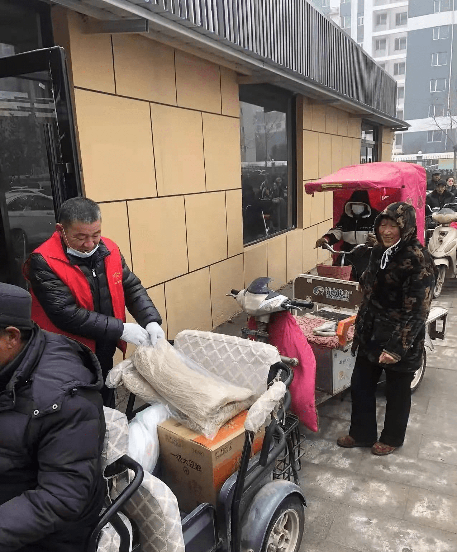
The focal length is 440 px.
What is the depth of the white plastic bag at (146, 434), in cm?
203.9
